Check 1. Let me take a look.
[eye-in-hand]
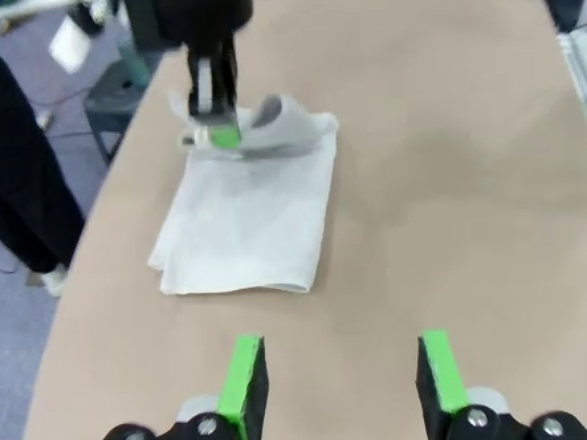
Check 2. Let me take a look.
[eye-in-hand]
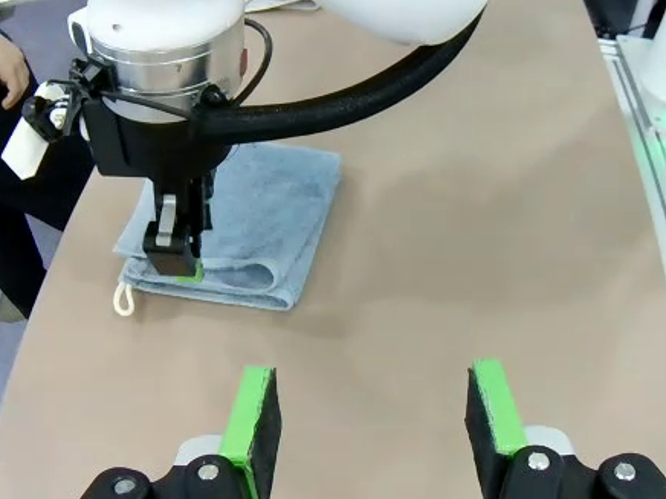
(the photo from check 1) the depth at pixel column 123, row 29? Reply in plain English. I'd estimate 240.4 centimetres.
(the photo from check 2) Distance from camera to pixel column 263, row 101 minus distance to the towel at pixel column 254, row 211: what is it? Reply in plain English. 9.3 centimetres farther.
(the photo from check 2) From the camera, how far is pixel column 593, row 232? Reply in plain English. Around 48.4 centimetres.
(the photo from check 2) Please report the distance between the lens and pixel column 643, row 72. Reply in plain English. Somewhere near 77.8 centimetres.
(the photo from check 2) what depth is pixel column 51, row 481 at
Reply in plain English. Somewhere near 39.4 centimetres.
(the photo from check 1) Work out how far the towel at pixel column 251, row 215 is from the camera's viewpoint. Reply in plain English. I'd estimate 50.8 centimetres.
